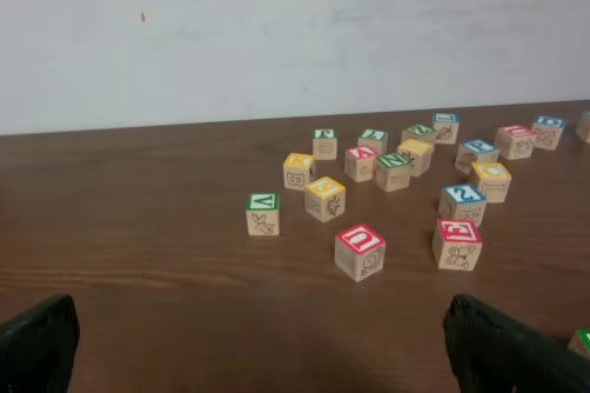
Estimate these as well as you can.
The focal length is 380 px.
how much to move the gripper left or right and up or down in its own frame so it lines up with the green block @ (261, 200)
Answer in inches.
In the tool frame, pointing the fingers straight at the green block @ (261, 200) calls for a shift of 0.1 in to the right and 4.2 in down.
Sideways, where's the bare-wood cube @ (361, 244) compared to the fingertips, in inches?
Roughly 3.3 in to the right for the bare-wood cube @ (361, 244).
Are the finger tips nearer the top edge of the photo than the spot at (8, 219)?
No.
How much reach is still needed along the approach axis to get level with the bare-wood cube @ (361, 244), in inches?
7.2 in more.
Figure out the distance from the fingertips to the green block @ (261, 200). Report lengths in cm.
The green block @ (261, 200) is 27.5 cm away.
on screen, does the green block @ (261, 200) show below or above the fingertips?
In the image, the green block @ (261, 200) is above the fingertips.
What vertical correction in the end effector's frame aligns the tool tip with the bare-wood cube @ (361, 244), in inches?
The up/down offset of the bare-wood cube @ (361, 244) from the tool axis, in the gripper frame, is 4.3 in down.
